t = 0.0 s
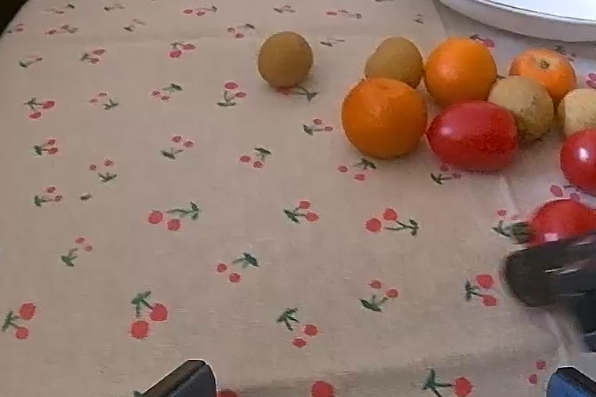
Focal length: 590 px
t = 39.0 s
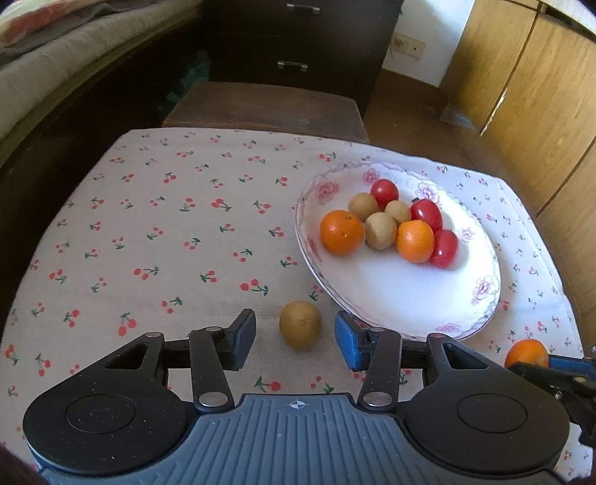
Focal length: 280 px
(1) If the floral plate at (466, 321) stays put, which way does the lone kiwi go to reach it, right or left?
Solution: right
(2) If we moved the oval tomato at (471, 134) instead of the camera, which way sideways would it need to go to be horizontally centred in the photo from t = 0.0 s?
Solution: left
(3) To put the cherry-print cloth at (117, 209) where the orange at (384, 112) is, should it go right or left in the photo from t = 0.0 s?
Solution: right
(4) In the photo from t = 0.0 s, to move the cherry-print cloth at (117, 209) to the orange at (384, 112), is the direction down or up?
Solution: up
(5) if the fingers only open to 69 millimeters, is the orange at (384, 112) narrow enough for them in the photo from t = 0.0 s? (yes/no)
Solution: yes
